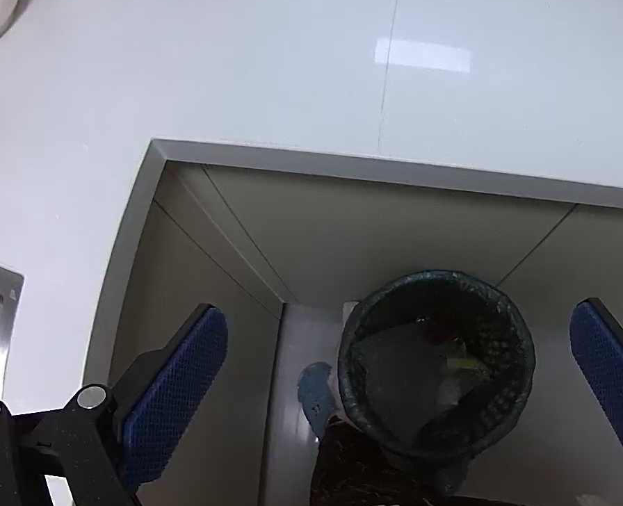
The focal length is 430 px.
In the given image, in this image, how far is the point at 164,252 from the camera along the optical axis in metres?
0.467

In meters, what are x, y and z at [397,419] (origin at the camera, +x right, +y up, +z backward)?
(0.124, -0.266, -0.633)

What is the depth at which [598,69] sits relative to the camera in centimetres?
33.0

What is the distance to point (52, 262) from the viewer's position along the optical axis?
33.5 centimetres

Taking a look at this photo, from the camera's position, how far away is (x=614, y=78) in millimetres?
324

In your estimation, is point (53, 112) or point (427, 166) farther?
point (53, 112)

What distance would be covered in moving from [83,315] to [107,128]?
0.590 feet

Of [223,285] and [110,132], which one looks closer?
[110,132]

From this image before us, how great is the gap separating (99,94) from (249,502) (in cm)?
90.3

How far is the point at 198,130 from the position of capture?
0.357 m

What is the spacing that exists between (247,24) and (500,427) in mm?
600

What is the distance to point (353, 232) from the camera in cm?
53.4

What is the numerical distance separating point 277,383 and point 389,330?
0.457 metres

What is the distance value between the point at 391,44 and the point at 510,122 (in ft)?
0.448

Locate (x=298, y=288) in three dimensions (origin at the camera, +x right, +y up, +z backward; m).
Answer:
(-0.027, -0.073, -0.871)

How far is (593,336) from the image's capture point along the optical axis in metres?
0.090

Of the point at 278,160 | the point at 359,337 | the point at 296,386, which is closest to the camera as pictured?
the point at 278,160

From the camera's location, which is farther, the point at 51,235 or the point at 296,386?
the point at 296,386

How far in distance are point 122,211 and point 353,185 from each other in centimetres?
22.1

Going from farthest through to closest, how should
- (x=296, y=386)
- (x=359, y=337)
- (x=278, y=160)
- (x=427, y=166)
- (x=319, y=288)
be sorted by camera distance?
(x=296, y=386)
(x=319, y=288)
(x=359, y=337)
(x=278, y=160)
(x=427, y=166)

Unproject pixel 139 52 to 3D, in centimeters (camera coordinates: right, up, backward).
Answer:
(-19.8, 20.7, -40.6)

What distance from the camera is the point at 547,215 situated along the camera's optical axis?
402 millimetres

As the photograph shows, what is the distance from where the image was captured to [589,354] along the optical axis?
92mm
